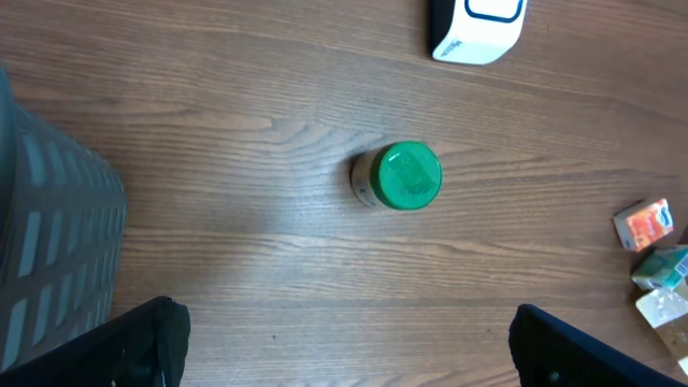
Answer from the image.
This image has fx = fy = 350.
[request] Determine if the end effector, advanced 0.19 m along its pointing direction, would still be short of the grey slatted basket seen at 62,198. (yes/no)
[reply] No.
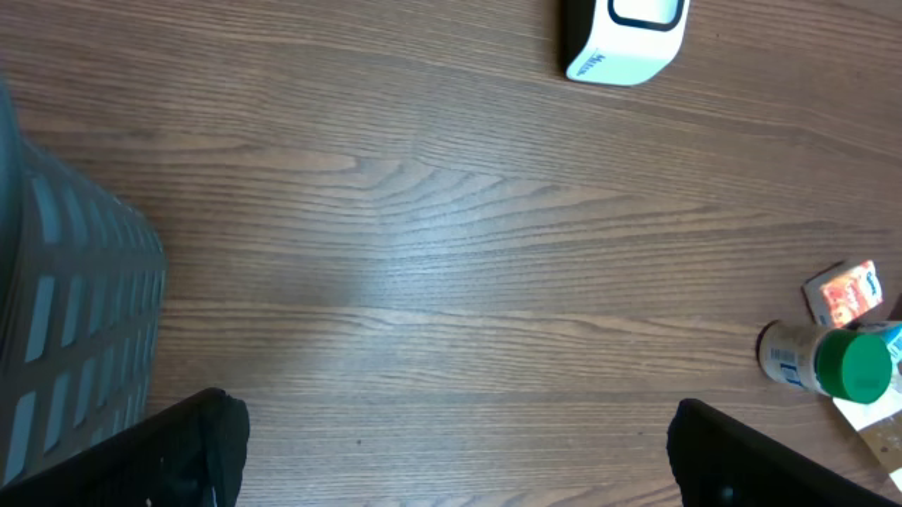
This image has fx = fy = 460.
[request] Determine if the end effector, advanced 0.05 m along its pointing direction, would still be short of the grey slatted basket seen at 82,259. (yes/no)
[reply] Yes.
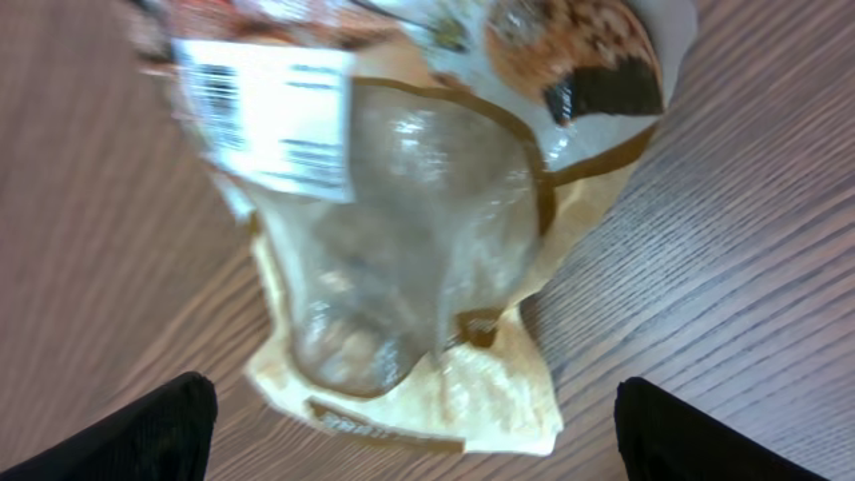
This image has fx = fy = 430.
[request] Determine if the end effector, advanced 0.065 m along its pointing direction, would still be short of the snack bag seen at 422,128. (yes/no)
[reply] No.
